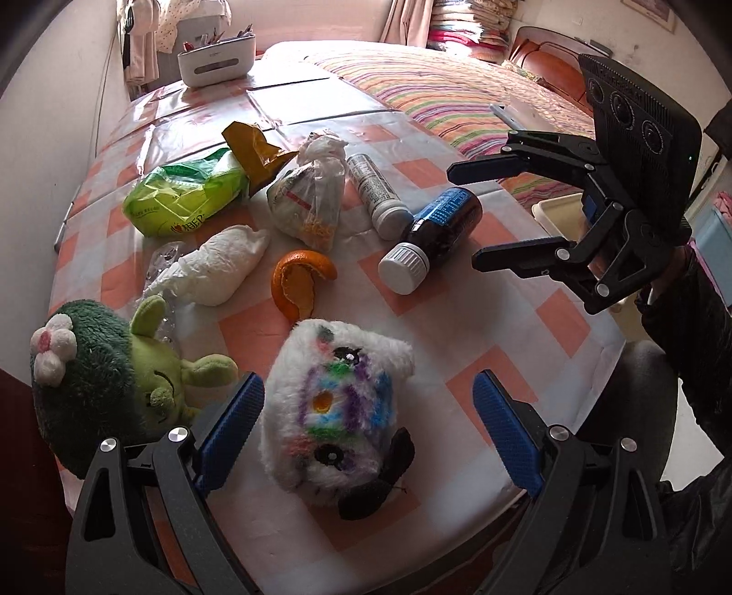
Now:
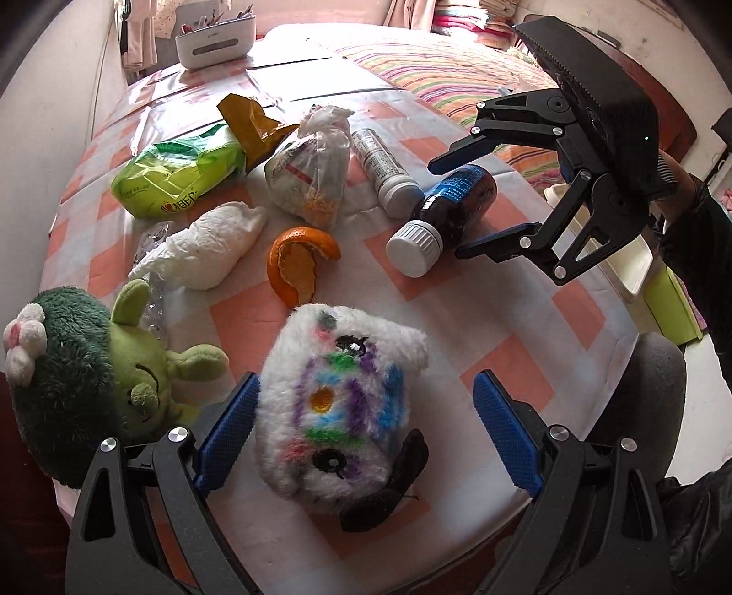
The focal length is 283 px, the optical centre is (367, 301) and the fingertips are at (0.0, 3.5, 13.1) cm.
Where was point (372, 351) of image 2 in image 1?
[365, 361]
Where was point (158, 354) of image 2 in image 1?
[174, 362]
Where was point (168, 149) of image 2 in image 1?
[175, 172]
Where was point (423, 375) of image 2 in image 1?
[409, 382]
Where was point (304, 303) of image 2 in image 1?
[304, 318]
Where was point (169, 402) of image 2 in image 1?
[182, 406]
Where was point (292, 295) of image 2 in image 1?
[294, 311]
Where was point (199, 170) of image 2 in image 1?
[206, 193]
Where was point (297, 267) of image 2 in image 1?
[298, 287]
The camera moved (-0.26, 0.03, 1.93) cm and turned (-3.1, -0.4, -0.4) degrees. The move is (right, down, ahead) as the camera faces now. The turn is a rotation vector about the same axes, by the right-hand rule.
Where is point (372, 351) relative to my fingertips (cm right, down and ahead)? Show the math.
Same point in image 1: (365, 361)
Lens distortion: small
Corrected for the turn = (365, 361) rotated by (3.1, 0.4, 0.4) degrees = (367, 345)
Disparity in y = 345 - 351 = -6 px, too small to triangulate
Estimated depth ≈ 11.3 cm
Right of the camera = (x - centre x) · depth / focal length = (372 - 367) · 11.3 / 283 = 0.2 cm
Down from the camera = (y - centre y) · depth / focal length = (351 - 301) · 11.3 / 283 = 2.0 cm
From the fingertips = (right, down, depth) - fingertips = (0.2, 2.0, 11.3) - (0.0, 3.5, 13.1) = (0.2, -1.5, -1.8) cm
Between the fingers? no
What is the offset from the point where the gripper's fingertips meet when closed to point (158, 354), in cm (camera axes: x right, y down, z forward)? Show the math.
Same point in image 1: (174, 362)
Lens distortion: too large to triangulate
Estimated depth ≈ 11.2 cm
Right of the camera ≈ -10.5 cm
Down from the camera ≈ 2.6 cm
From the fingertips = (right, down, depth) - fingertips = (-10.5, 2.6, 11.2) - (0.0, 3.5, 13.1) = (-10.5, -0.9, -1.9) cm
Between the fingers? no
